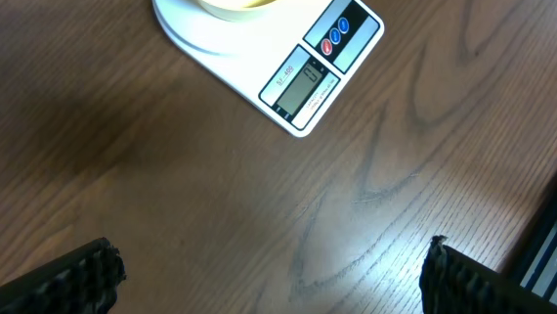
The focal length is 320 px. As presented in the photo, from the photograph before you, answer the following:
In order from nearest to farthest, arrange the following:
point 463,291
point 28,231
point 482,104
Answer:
point 463,291
point 28,231
point 482,104

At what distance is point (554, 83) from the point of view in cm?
35.0

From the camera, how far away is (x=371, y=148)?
12.91 inches

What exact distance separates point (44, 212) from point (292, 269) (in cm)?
24.4

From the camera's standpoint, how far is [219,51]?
29.2 centimetres

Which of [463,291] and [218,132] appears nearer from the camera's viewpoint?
[463,291]

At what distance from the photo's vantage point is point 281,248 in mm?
313

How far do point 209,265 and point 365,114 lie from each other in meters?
0.217

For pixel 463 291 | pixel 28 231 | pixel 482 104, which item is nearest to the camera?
pixel 463 291

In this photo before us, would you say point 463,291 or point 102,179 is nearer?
point 463,291

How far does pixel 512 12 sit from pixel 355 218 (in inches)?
11.54

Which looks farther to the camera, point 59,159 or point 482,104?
point 482,104

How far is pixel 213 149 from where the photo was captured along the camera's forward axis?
1.034 feet

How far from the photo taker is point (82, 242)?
29.9 centimetres

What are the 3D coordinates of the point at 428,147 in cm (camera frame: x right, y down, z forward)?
(15.7, -1.0, 33.3)

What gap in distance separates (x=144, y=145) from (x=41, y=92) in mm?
115

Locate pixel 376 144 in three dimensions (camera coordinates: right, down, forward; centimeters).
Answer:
(10.1, -1.3, 32.9)

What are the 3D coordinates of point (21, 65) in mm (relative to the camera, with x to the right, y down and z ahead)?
(-255, -91, 307)

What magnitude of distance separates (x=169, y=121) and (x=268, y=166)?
10.8 cm

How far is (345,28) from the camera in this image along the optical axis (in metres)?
0.316

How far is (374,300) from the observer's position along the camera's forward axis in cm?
31.6

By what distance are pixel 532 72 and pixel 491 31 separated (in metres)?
0.064

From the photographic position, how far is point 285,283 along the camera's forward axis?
0.311 metres
